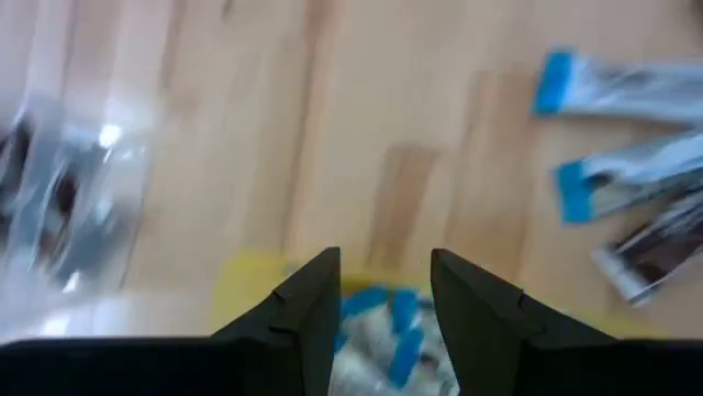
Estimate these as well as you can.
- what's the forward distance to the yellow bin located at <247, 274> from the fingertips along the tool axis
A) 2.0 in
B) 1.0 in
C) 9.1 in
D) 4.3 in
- D
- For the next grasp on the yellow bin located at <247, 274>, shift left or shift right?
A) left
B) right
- A
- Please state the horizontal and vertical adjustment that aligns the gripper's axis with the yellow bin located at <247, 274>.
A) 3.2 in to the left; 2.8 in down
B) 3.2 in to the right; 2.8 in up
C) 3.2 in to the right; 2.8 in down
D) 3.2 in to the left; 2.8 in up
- A
